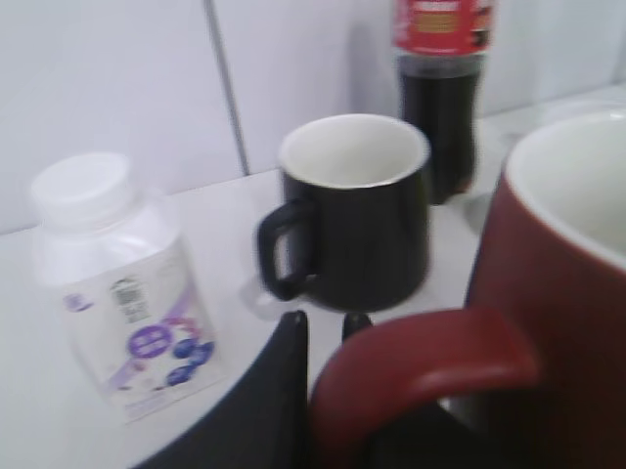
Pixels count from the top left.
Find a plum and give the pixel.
The camera can't see the plum from here.
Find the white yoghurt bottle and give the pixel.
(121, 283)
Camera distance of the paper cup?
I don't see the paper cup anywhere in the frame.
